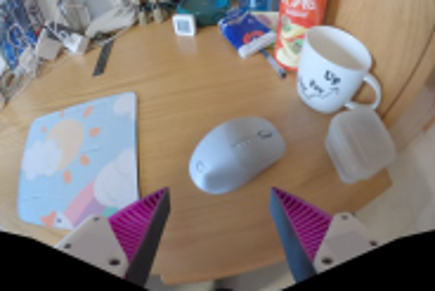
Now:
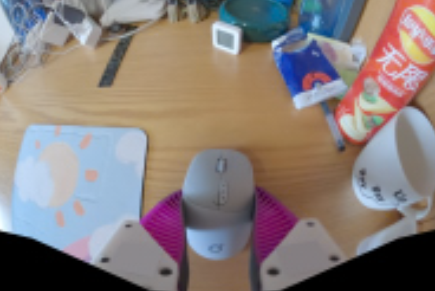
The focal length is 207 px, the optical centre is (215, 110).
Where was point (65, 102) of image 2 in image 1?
[65, 94]
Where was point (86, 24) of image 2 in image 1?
[75, 36]
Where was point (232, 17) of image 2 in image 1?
[187, 11]
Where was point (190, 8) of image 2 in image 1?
[155, 12]
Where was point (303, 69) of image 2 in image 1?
[243, 31]
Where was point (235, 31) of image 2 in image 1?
[189, 17]
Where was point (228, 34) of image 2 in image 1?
[184, 21]
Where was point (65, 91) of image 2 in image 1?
[63, 87]
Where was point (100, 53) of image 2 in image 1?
[89, 57]
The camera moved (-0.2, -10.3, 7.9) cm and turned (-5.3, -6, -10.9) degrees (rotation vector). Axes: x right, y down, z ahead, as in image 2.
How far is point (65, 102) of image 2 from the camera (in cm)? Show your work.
Match in image 1: (65, 94)
Lens distortion: too large to triangulate
Estimated depth ≈ 26.9 cm
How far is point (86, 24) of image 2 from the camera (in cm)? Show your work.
Match in image 1: (75, 36)
Lens distortion: too large to triangulate
Estimated depth ≈ 30.9 cm
